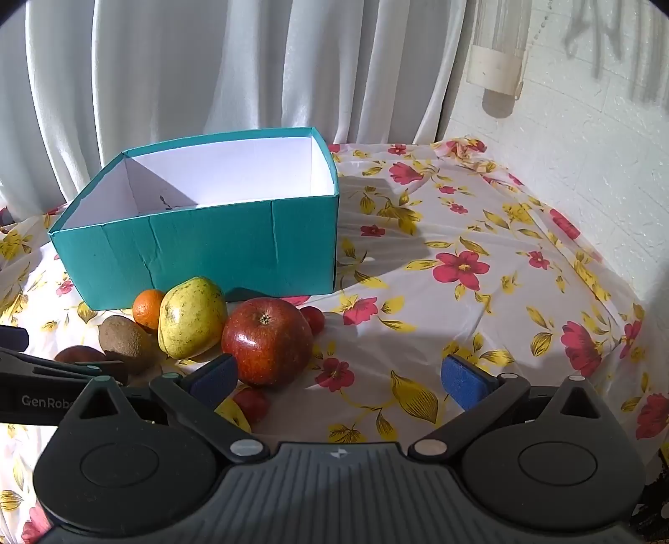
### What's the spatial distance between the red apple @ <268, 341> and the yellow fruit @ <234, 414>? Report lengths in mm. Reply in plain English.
The red apple @ <268, 341> and the yellow fruit @ <234, 414> are 56mm apart.

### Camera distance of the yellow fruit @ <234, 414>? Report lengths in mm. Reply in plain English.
Seen from the camera, the yellow fruit @ <234, 414> lies at a depth of 179mm.

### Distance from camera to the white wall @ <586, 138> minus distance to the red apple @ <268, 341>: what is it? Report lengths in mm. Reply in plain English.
Relative to the red apple @ <268, 341>, the white wall @ <586, 138> is further back by 144mm.

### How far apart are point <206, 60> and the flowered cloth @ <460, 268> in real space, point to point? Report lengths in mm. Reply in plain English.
The actual distance between point <206, 60> and the flowered cloth @ <460, 268> is close to 514mm.

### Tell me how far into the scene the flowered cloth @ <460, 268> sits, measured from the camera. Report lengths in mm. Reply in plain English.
The flowered cloth @ <460, 268> has a depth from the camera of 357mm.

